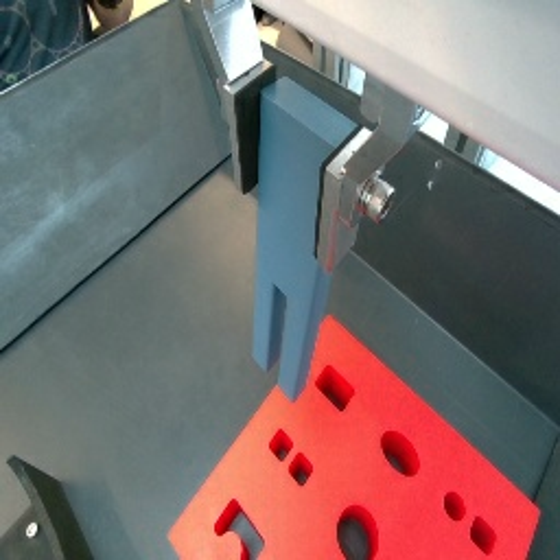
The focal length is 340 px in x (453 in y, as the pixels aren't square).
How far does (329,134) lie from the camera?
11.9 cm

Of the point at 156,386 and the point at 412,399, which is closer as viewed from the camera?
the point at 412,399

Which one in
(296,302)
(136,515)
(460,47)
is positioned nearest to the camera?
(460,47)

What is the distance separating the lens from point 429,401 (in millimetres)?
385

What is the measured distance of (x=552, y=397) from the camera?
14.20 inches

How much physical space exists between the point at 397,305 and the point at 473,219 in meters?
0.12

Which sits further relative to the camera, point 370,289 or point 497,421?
point 370,289

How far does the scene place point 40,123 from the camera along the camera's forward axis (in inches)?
18.37

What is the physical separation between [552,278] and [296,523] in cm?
29.9

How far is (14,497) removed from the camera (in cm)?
36.0

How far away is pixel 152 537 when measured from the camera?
338 millimetres

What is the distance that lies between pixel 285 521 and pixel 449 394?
0.723ft

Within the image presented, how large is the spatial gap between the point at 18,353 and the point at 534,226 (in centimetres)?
60.4

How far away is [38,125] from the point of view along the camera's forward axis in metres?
0.47

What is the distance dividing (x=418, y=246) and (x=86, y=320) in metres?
0.44

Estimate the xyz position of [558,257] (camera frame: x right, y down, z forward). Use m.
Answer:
(0.269, -0.016, 0.319)

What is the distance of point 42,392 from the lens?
41.3 cm

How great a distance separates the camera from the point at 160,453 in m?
0.37

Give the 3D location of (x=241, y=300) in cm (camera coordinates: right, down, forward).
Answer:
(-4.3, 2.1, 46.0)

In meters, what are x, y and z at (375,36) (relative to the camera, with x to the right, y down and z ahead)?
(0.022, -0.040, 0.073)

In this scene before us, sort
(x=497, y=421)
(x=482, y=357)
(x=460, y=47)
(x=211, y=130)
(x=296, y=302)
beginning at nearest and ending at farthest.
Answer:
(x=460, y=47), (x=296, y=302), (x=497, y=421), (x=482, y=357), (x=211, y=130)

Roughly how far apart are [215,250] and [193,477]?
237mm

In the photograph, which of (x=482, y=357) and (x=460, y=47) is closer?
(x=460, y=47)
